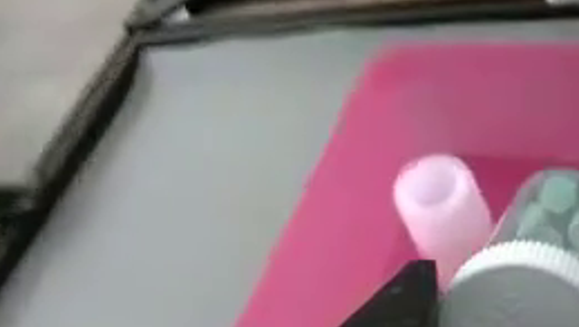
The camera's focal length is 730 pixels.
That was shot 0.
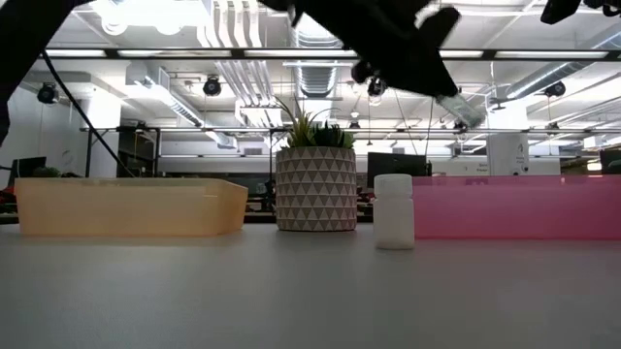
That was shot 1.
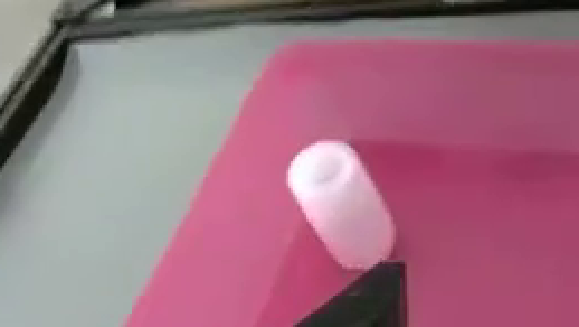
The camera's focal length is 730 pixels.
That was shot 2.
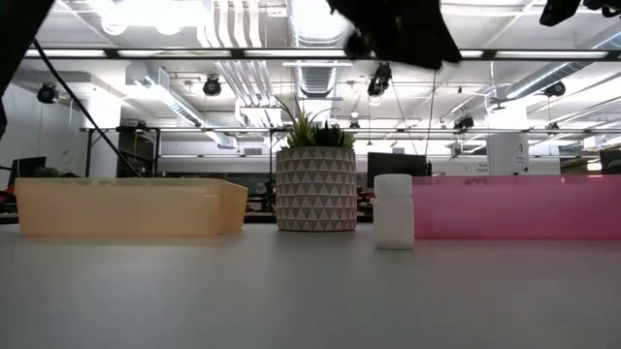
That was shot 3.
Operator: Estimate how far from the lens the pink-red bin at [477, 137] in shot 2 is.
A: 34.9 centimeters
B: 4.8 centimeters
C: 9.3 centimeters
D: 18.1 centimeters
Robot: A
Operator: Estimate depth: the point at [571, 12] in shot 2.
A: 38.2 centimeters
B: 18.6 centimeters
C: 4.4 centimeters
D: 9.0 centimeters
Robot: A
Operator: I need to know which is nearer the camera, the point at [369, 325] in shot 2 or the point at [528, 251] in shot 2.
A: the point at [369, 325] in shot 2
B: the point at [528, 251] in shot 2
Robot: A
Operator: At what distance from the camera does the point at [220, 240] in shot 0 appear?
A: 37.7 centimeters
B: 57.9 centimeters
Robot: A
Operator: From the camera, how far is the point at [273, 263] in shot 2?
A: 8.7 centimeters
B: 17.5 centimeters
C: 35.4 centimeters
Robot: C
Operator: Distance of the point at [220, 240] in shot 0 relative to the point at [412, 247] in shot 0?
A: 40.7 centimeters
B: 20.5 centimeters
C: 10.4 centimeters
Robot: C
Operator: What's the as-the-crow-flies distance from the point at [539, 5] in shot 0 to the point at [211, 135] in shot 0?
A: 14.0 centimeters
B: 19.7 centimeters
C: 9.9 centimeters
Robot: B
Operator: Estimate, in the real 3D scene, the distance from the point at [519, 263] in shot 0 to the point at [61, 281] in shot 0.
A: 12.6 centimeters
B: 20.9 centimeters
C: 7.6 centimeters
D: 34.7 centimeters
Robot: D
